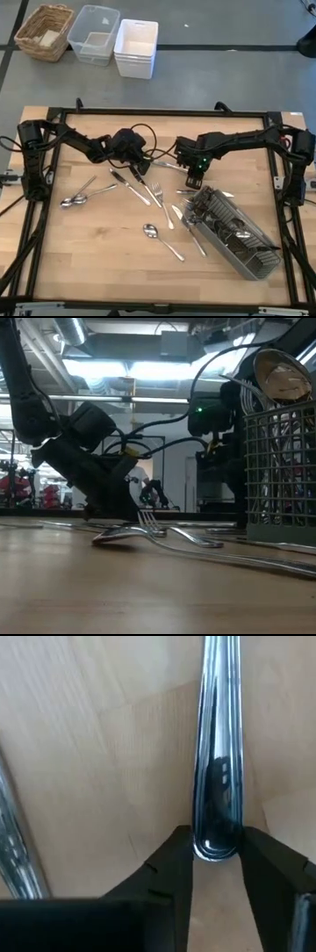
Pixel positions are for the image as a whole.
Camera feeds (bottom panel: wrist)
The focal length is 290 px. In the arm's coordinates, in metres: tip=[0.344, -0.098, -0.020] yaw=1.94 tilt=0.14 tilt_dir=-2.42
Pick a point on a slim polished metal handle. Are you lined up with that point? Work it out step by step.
Slim polished metal handle: pixel (216, 759)
Going straight down, the gripper lands at: (216, 840)
Offset right in the image ≈ -0.001 m
Offset up in the image ≈ 0.033 m
Image right, in the arm's axes = (cos(yaw), sin(yaw)) = (cos(1.94), sin(1.94)) = (-0.361, 0.933)
Image up, in the arm's axes = (-sin(yaw), cos(yaw)) = (-0.933, -0.361)
Move = offset right × image right + offset up × image up = -0.001 × (-0.361, 0.933) + 0.033 × (-0.933, -0.361) = (-0.030, -0.013) m
Target = tip + move = (0.344, -0.098) + (-0.030, -0.013) = (0.314, -0.111) m
Distance to move = √((-0.030)² + (-0.013)²) = 0.033 m
Lined up (within 0.02 m)? 0.033 ≥ 0.02, so no
